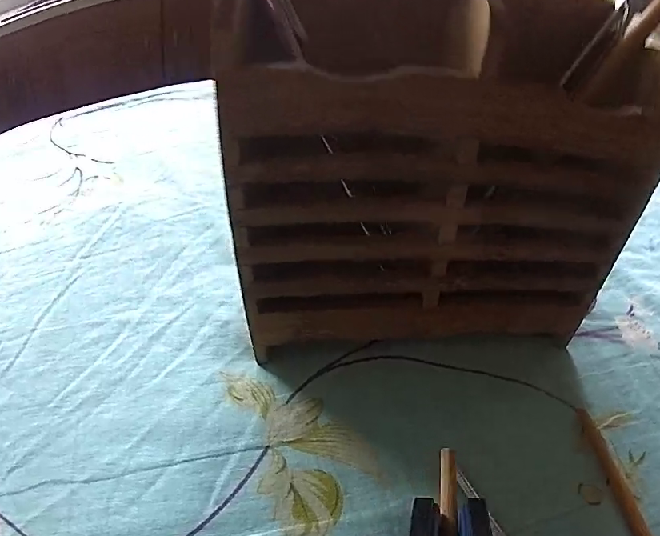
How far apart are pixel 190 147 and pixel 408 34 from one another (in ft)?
0.721

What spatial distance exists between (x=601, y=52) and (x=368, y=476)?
197 mm

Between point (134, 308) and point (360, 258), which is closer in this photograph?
point (360, 258)

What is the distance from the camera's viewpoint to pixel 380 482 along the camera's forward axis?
0.165 m

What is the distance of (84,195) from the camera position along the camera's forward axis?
31.3 centimetres

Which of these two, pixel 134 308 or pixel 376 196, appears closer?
pixel 376 196

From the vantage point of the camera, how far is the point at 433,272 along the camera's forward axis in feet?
0.604

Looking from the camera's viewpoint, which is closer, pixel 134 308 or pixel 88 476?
pixel 88 476

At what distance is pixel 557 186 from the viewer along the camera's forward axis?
157mm

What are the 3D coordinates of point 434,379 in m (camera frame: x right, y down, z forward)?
(0.043, 0.046, 0.200)

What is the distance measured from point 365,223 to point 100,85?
1230 millimetres

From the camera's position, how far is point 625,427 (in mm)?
179

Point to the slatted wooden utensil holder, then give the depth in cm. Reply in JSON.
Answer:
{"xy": [435, 202], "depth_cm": 16.2}

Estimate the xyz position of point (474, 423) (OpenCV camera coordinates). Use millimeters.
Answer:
(57, 61, 183)

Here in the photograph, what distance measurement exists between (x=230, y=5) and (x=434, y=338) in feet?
0.529

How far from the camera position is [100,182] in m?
0.325

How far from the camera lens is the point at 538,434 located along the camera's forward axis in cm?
17.8

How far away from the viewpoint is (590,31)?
0.569ft
